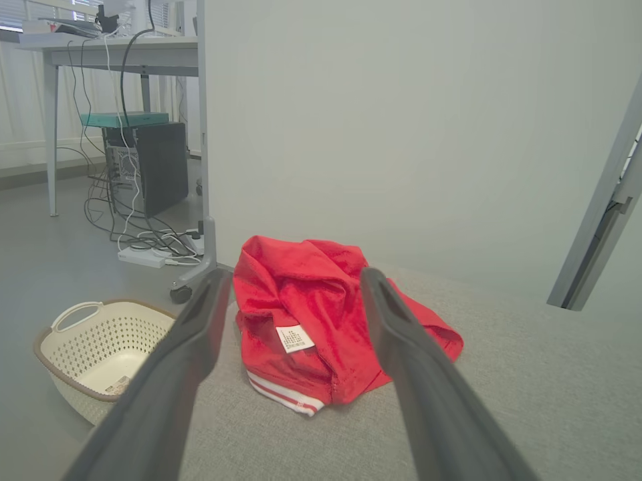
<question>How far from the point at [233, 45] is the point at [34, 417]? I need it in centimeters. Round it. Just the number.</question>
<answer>97</answer>
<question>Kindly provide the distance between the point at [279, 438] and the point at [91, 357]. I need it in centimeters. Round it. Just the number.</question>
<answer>67</answer>
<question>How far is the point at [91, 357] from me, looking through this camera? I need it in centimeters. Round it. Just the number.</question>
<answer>70</answer>
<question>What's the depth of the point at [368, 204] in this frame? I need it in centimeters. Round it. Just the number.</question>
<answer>86</answer>
